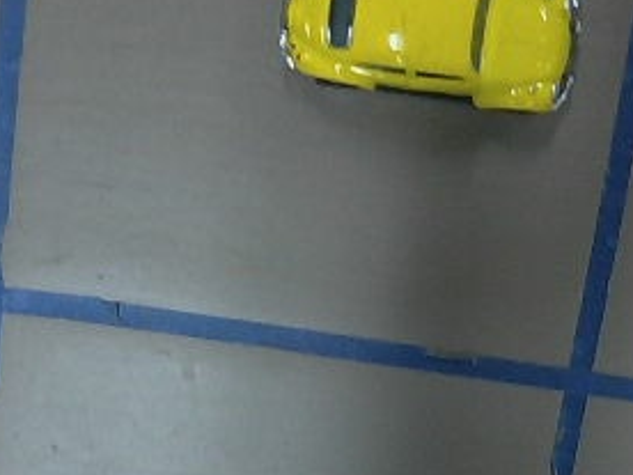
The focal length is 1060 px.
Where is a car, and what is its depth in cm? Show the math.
Pixel: (368, 21)
Edges: (283, 10), (573, 50)
Size in pixels = √((573 - 283)² + (50 - 10)²) = 293 px
Real size ≈ 10.9 cm
Depth = focal length · real size / size in pixels = 1060 · 10.9 / 293 = 39.4 cm
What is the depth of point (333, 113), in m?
0.419
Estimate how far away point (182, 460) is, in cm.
44.3
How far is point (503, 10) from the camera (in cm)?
38.3
